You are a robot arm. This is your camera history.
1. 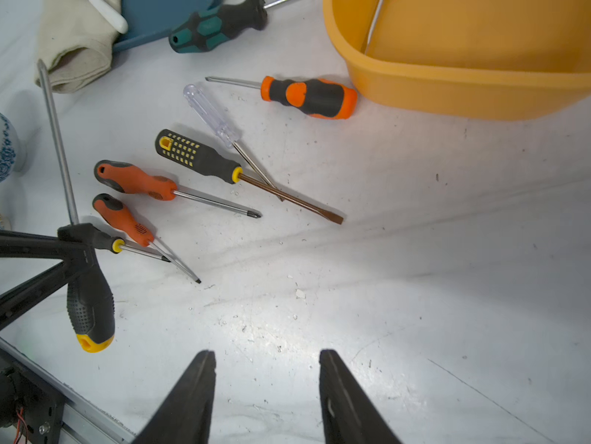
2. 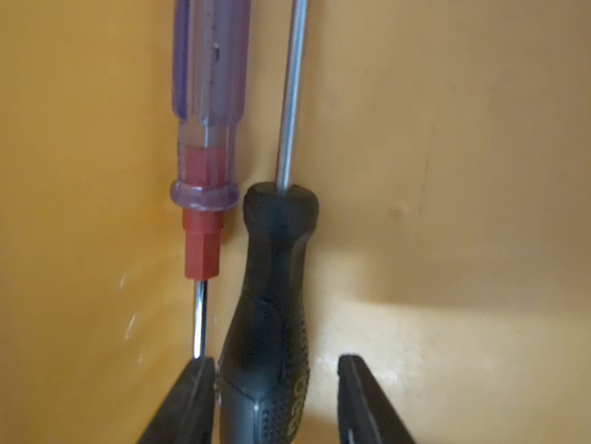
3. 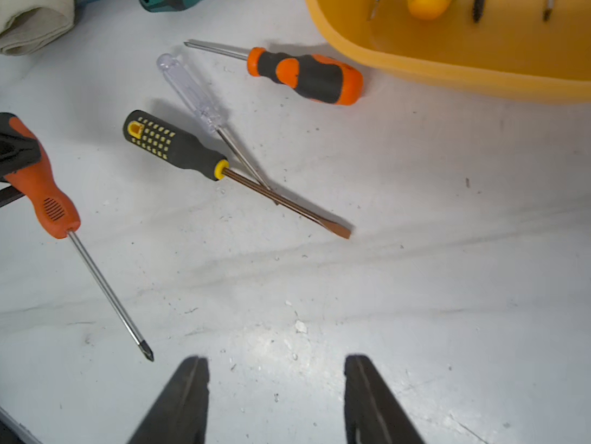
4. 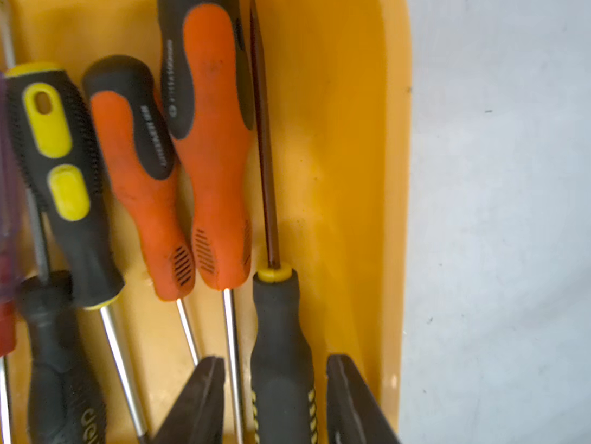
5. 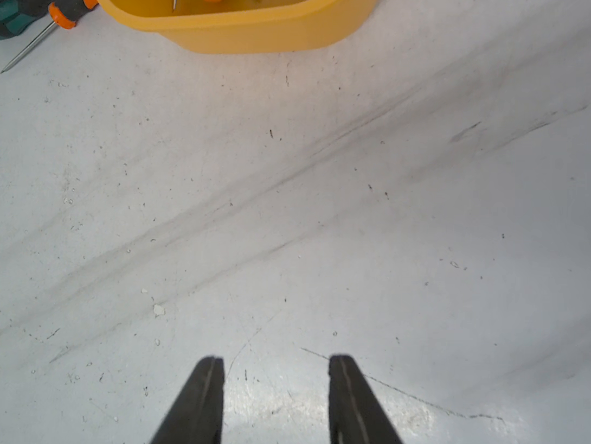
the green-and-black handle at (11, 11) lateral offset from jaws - 0.202 m left
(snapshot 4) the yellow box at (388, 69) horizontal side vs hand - right
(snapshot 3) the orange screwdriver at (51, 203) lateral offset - 0.149 m left
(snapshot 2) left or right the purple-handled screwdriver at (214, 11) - left
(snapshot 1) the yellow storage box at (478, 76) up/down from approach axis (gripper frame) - 0.093 m up
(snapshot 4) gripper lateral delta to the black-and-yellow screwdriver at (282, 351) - 0.002 m right
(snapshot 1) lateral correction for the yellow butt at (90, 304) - left
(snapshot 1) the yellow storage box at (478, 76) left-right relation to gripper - right
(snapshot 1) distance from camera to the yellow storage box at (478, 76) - 0.117 m
